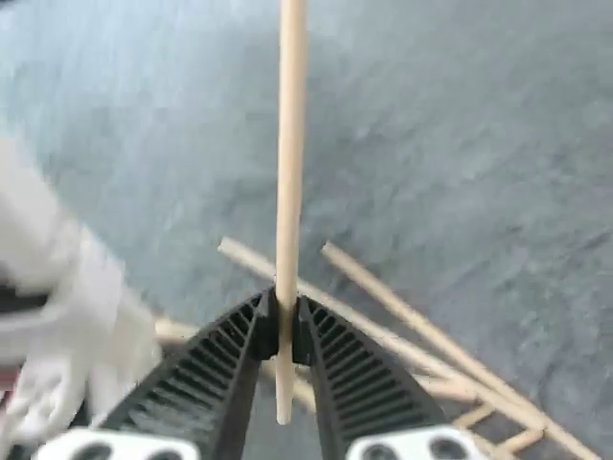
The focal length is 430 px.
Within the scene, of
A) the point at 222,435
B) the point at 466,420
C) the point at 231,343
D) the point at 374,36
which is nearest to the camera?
the point at 222,435

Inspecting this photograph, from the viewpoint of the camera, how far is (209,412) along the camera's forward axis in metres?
0.083

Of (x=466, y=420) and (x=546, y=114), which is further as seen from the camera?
(x=546, y=114)

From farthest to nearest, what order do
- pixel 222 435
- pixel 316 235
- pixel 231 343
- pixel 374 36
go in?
1. pixel 374 36
2. pixel 316 235
3. pixel 231 343
4. pixel 222 435

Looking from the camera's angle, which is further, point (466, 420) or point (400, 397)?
point (466, 420)

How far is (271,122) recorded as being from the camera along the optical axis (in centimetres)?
31.8

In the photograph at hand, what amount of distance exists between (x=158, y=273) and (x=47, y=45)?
0.293 meters

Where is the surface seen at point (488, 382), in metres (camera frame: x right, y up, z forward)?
(0.083, -0.073, 0.208)

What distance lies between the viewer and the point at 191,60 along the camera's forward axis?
0.368m

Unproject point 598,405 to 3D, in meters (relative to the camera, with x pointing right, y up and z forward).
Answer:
(0.130, -0.081, 0.199)

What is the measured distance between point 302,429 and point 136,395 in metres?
0.140

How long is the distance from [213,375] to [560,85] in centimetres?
31.9

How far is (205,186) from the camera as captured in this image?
0.293 meters

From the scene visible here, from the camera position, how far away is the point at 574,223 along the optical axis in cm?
24.9

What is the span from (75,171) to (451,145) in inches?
10.50

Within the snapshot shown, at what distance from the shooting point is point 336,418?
0.272ft

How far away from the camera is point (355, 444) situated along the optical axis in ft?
0.248

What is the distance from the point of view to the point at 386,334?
0.224 m

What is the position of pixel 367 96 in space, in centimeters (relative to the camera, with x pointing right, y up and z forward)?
(3.8, 9.8, 31.5)

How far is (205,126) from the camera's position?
32.3 cm

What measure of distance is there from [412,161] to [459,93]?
7.2 centimetres
